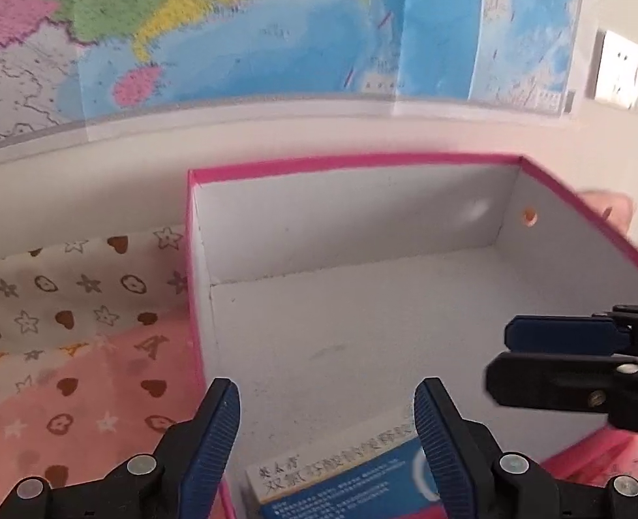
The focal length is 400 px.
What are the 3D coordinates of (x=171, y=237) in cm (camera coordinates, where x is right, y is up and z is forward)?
(-11.5, 1.8, 29.9)

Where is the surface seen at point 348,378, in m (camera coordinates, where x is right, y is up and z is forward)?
(0.019, -0.079, 0.260)

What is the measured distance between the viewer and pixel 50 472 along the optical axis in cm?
18.5

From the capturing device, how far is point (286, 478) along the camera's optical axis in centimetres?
17.8

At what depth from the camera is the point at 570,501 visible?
0.061 m

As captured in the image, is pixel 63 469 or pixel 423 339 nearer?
pixel 63 469

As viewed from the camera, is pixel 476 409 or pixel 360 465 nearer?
pixel 360 465

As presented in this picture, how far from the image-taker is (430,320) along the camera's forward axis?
0.304 meters

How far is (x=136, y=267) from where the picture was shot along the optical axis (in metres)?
0.295

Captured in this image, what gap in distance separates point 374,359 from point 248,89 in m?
0.216

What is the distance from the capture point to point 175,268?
1.001 feet

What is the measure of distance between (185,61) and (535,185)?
0.307 meters

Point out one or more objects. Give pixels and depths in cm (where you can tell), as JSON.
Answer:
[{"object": "pink patterned cloth", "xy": [64, 477]}, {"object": "pink storage box", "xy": [358, 162], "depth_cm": 29.3}]

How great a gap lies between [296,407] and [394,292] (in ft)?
0.441

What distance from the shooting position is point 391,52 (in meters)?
0.285

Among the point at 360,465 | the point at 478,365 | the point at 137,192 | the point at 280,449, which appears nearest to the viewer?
the point at 360,465

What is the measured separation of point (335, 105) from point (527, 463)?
0.286 meters

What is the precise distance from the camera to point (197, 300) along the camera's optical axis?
0.608 ft
